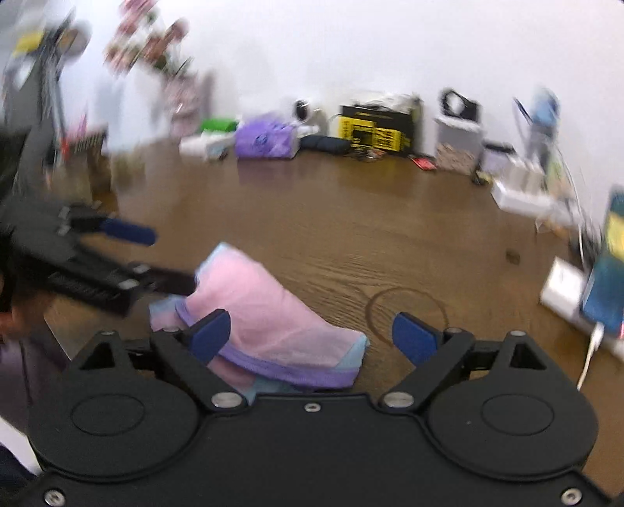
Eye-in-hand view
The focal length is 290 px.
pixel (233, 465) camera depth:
37mm.
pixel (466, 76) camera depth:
553mm.
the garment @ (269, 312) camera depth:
202mm.
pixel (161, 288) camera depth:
163mm.
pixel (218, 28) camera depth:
782mm.
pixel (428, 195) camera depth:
482mm.
